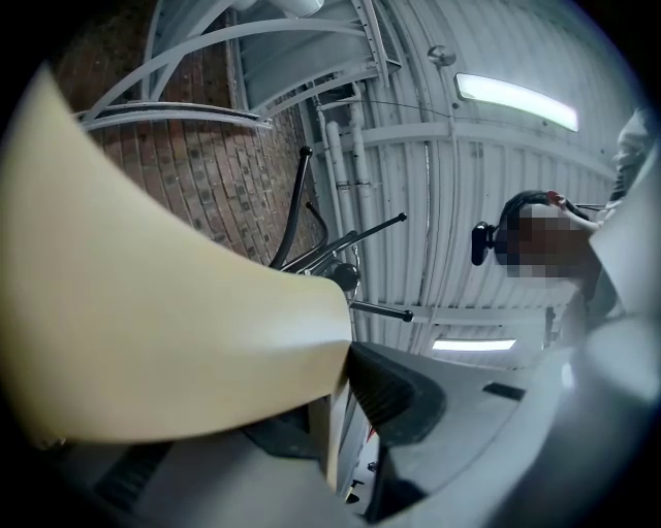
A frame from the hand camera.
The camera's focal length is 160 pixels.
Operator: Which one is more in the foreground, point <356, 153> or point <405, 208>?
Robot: point <356, 153>
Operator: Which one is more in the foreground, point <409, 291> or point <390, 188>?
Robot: point <390, 188>
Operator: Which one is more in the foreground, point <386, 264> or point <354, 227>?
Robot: point <354, 227>
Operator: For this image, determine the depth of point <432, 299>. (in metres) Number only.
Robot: 1.76
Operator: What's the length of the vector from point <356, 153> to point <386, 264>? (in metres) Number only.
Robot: 1.23
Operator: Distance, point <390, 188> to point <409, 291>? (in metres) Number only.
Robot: 1.26
